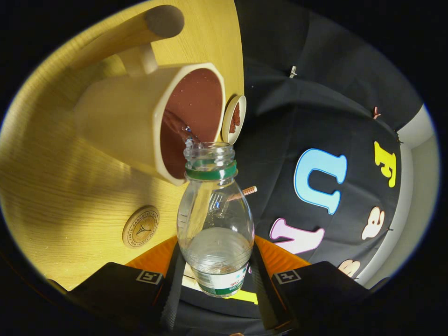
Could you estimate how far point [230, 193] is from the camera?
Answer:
9.1 centimeters
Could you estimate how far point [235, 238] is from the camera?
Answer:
8.9 centimeters
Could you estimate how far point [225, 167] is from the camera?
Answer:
8.4 centimeters
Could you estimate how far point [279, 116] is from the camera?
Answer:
73.5 centimeters
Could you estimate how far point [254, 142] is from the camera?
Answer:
70.8 centimeters
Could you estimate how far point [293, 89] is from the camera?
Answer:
73.6 centimeters
